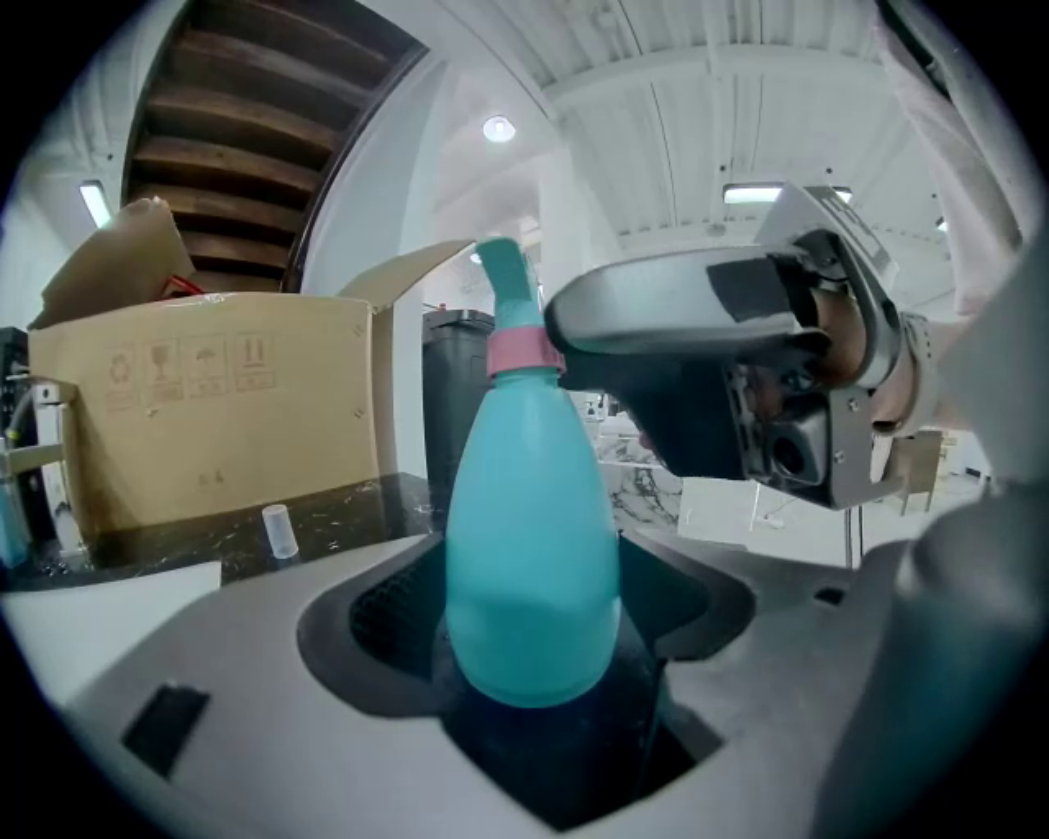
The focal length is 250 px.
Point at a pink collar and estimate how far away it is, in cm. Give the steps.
Location: (522, 351)
Edges: (487, 354), (556, 349)
Apparent span = sqrt((556 - 487)^2 + (354 - 349)^2) = 69 px
Physical span ≈ 1.8 cm
Distance = focal length * physical span / apparent span = 250 * 1.8 / 69 = 6.5 cm
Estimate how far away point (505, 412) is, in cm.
6.0
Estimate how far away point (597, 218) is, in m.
1.87
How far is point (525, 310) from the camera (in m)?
0.06
